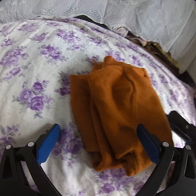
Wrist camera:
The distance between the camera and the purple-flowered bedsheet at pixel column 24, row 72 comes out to 110 mm.
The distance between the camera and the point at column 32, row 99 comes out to 100 mm.
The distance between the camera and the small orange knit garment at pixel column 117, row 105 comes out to 123 mm.
